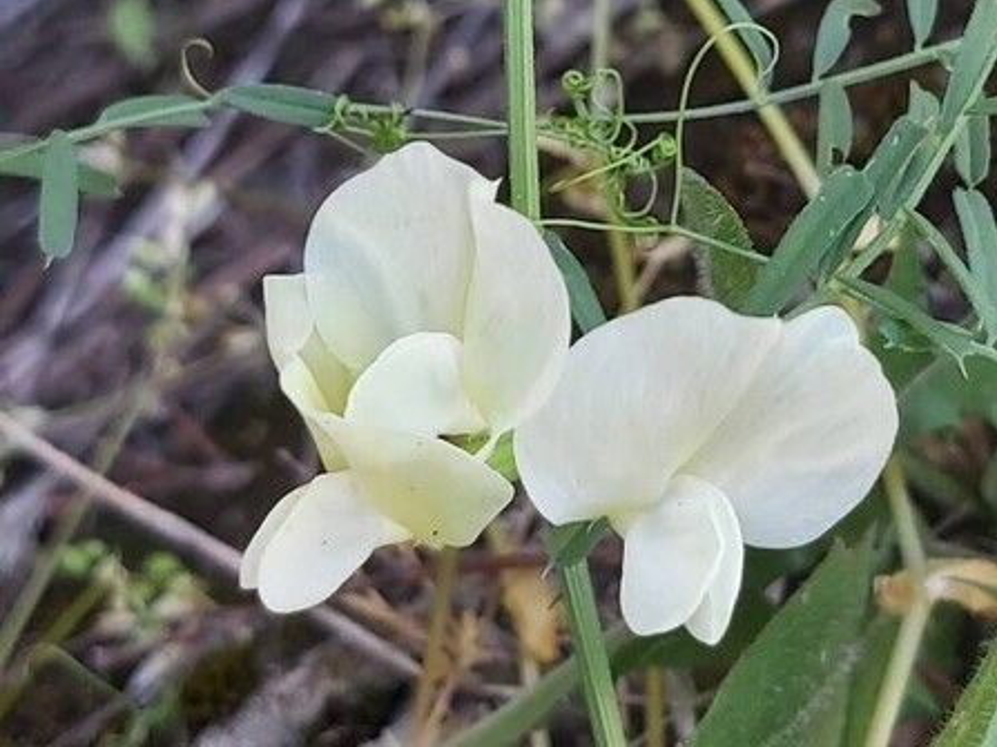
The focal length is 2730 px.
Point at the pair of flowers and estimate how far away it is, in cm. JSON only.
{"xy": [576, 420], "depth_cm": 15.4}
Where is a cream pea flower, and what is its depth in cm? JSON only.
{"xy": [402, 366], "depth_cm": 15.4}
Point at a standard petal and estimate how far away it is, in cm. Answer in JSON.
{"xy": [636, 406], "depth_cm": 15.4}
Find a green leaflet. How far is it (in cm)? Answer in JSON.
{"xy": [721, 228], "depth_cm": 18.0}
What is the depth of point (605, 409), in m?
0.154
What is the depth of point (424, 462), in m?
0.149
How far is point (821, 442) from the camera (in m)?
0.156
